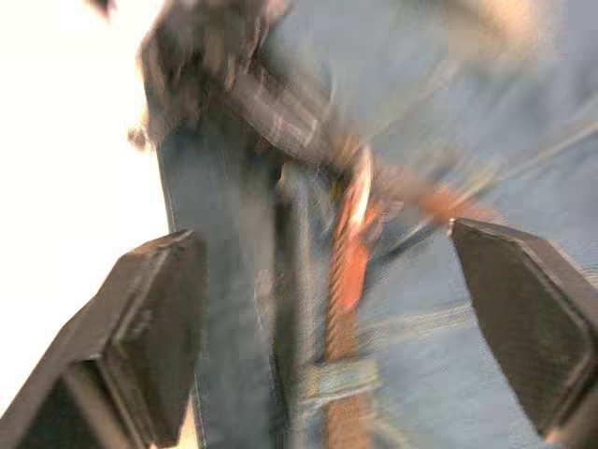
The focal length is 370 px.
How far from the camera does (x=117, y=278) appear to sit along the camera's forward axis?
2.73 inches

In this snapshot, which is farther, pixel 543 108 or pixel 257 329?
pixel 543 108

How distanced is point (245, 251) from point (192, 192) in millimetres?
53

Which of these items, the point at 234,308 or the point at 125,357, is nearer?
the point at 125,357

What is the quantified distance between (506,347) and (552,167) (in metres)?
0.247

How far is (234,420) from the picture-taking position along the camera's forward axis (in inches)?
7.04

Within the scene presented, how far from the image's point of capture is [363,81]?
0.996ft

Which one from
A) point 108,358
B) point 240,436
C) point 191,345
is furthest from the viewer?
point 240,436

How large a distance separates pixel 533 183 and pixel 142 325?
0.934ft

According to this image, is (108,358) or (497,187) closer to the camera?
(108,358)

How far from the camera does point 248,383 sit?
0.185 meters

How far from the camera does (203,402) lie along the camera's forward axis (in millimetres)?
184

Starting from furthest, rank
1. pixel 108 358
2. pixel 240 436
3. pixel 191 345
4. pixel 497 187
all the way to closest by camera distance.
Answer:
1. pixel 497 187
2. pixel 240 436
3. pixel 191 345
4. pixel 108 358

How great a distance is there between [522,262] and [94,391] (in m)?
0.080

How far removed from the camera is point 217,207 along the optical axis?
0.732ft

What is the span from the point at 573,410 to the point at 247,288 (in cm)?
16.1

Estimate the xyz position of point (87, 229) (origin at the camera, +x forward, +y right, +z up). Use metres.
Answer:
(0.238, -0.137, -0.004)

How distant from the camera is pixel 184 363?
78mm

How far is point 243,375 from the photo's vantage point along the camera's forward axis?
0.613ft

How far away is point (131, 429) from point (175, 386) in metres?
0.011

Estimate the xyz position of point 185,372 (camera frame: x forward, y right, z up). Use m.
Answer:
(0.078, -0.024, -0.032)

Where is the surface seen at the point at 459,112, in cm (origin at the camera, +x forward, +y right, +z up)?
(29.3, 12.9, 8.8)

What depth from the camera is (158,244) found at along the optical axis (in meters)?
0.080
